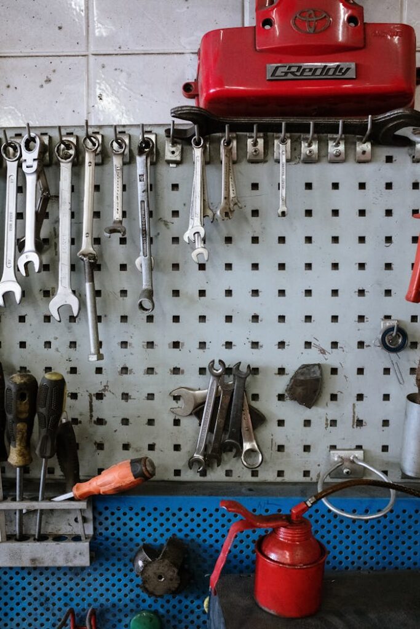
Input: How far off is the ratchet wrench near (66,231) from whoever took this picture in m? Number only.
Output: 0.912
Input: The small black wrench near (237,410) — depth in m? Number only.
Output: 0.928
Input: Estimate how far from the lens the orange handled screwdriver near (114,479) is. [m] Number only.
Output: 0.865
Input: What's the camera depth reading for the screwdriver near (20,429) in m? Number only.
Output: 0.896
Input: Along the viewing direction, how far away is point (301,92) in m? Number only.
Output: 0.867
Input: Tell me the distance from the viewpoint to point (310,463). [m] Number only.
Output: 0.952
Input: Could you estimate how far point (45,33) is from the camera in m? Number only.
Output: 1.010
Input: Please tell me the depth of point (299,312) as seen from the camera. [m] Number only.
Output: 0.944
